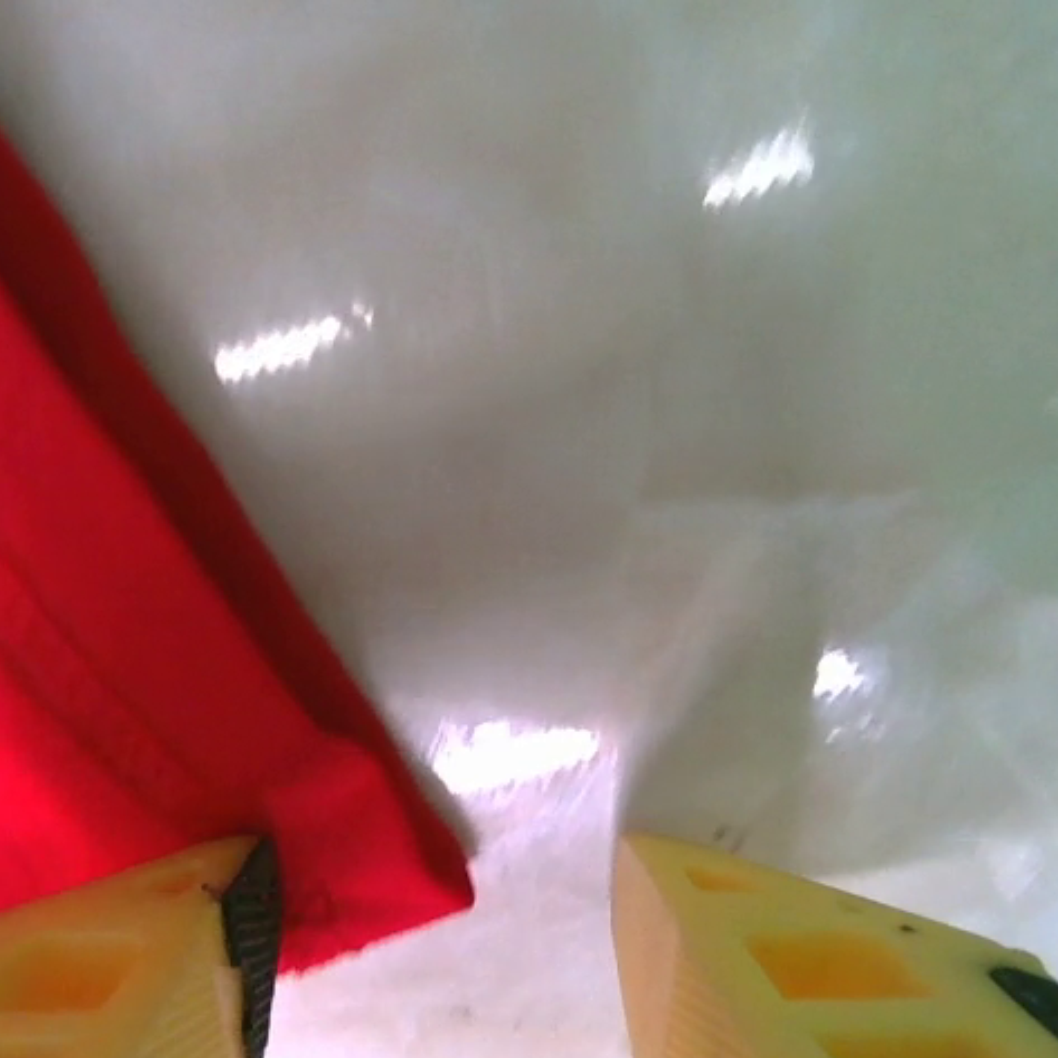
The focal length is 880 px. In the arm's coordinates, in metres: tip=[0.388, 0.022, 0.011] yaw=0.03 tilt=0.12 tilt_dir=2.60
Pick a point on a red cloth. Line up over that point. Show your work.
Red cloth: at (23, 660)
Spot straight below the gripper: (444, 878)
Gap right in the picture ≈ -0.040 m
Gap up in the picture ≈ 0.027 m
Picture right, in the arm's axes = (cos(yaw), sin(yaw)) = (cos(0.03), sin(0.03)) = (1.000, 0.030)
Picture up, in the arm's axes = (-sin(yaw), cos(yaw)) = (-0.030, 1.000)
Move = gap right × picture right + gap up × picture up = -0.040 × (1.000, 0.030) + 0.027 × (-0.030, 1.000) = (-0.041, 0.026) m
Target = tip + move = (0.388, 0.022) + (-0.041, 0.026) = (0.347, 0.048) m
Length of the move = √((-0.041)² + 0.026²) = 0.049 m
Lined up before moving (within 0.02 m)? 0.049 ≥ 0.02, so no
